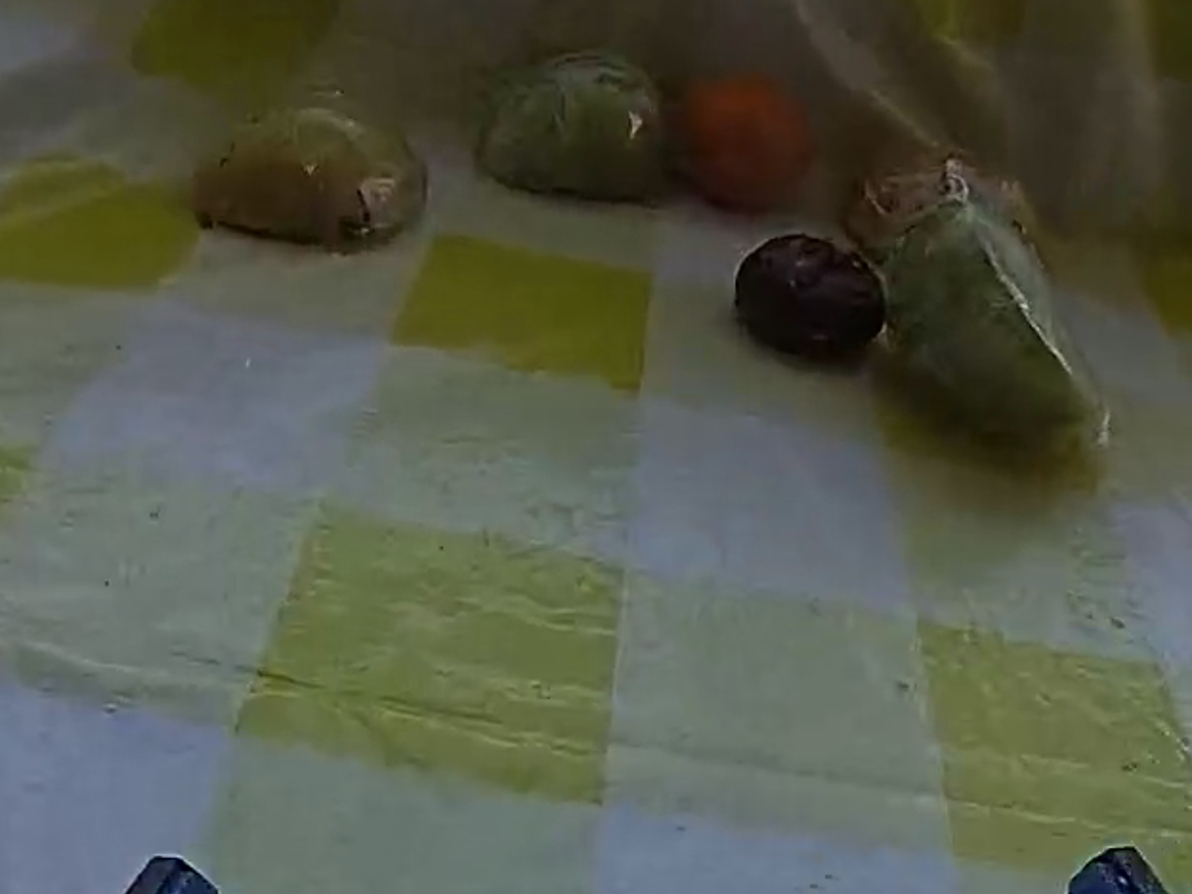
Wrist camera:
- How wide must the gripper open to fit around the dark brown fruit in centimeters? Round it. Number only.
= 4
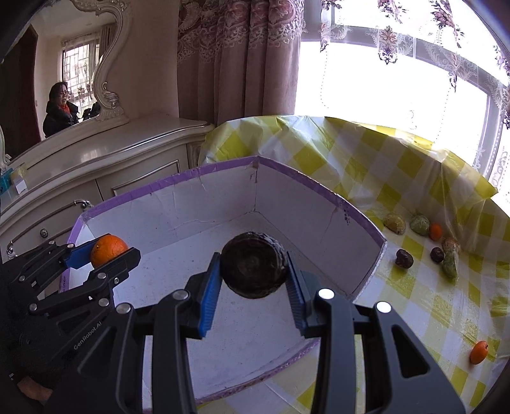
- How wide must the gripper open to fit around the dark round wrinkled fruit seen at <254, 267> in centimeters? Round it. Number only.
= 4
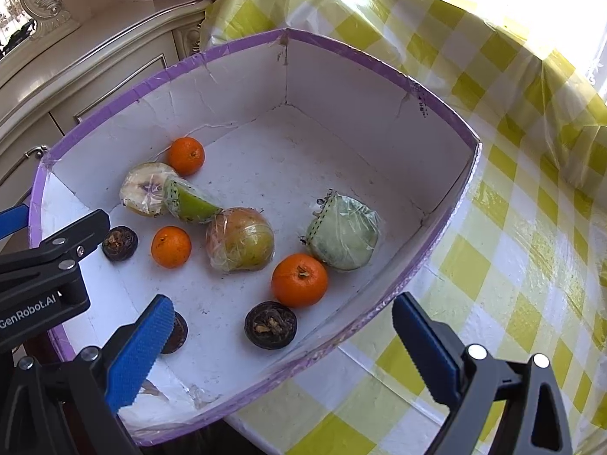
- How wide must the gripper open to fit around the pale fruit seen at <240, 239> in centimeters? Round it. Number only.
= 6
